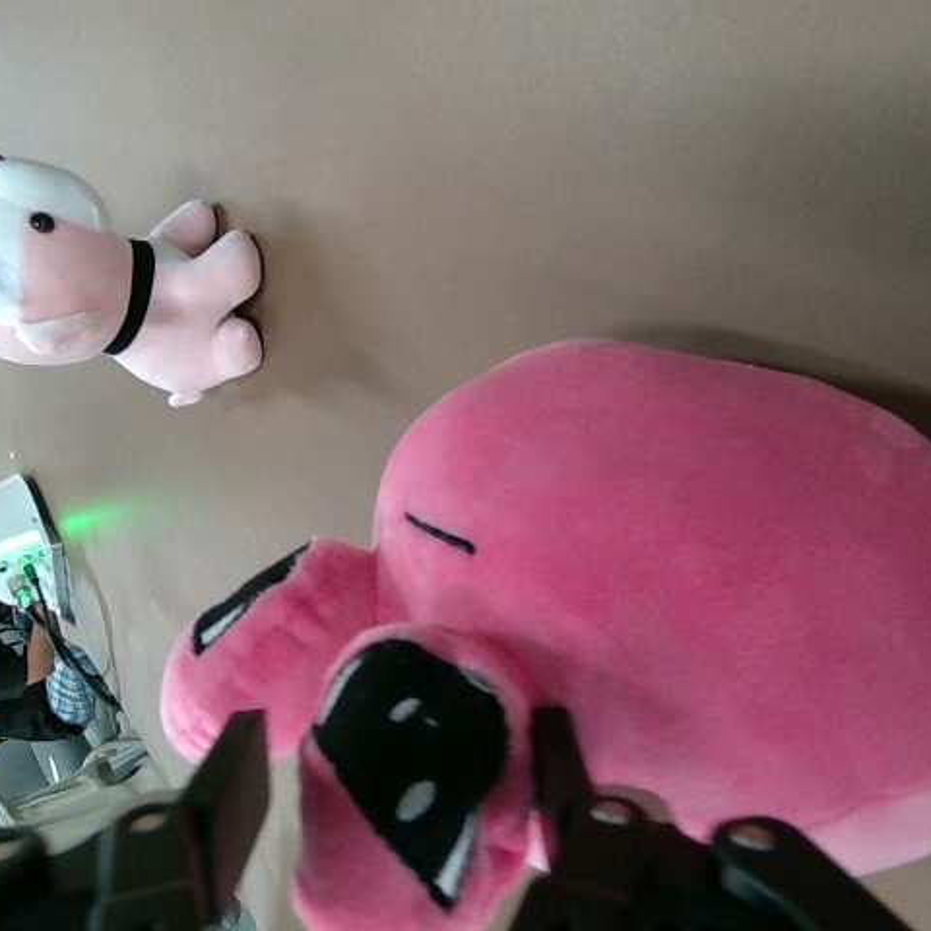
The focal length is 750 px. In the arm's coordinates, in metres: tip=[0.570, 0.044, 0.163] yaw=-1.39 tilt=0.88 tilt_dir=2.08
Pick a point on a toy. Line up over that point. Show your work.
Toy: pixel (776, 609)
Where the gripper would land: (758, 522)
Error right in the image ≈ 0.056 m
Error up in the image ≈ 0.039 m (measured parallel to the ground, though from here the point appears below the landing spot)
Image right, in the arm's axes = (cos(yaw), sin(yaw)) = (cos(-1.39), sin(-1.39)) = (0.180, -0.984)
Image up, in the arm's axes = (-sin(yaw), cos(yaw)) = (0.984, 0.180)
Move = error right · image right + error up · image up = 0.056 · (0.180, -0.984) + 0.039 · (0.984, 0.180) = (0.048, -0.048) m
Target = tip + move = (0.570, 0.044) + (0.048, -0.048) = (0.618, -0.004) m
Distance to move = √(0.048² + (-0.048)²) = 0.068 m
Lined up to begin with (within 0.02 m)? 0.068 ≥ 0.02, so no
